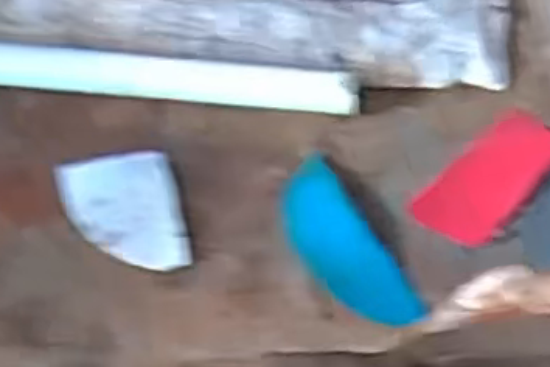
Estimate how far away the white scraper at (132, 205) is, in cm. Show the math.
Opposite edges: (62, 207), (183, 207)
True size ≈ 6.4 cm
Apparent size = 183 - 62 = 121 px
Focal length ≈ 950 px
Distance from the camera = focal length * true size / apparent size = 950 * 6.4 / 121 = 50.2 cm
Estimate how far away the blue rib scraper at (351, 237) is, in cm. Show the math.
Opposite edges: (299, 164), (412, 326)
True size ≈ 10.4 cm
Apparent size = sqrt((412 - 299)^2 + (326 - 164)^2) = 198 px
Distance from the camera = focal length * true size / apparent size = 950 * 10.4 / 198 = 49.9 cm
